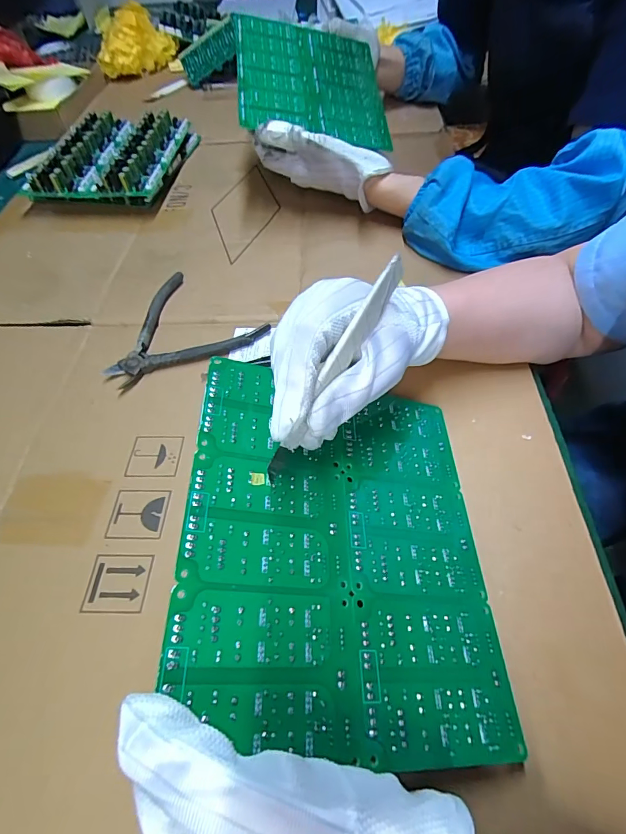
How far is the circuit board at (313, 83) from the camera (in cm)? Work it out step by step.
Opposite edges: (234, 14), (391, 150)
Real size ≈ 24.8 cm
Size in the image = √((391 - 234)² + (150 - 14)²) = 208 px
Focal length ≈ 410 px
Distance = focal length · real size / size in the image = 410 · 24.8 / 208 = 48.9 cm
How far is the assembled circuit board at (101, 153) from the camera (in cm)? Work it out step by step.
Opposite edges: (23, 190), (200, 138)
Real size ≈ 25.3 cm
Size in the image = √((200 - 23)² + (190 - 138)²) = 184 px
Distance = focal length · real size / size in the image = 410 · 25.3 / 184 = 56.4 cm
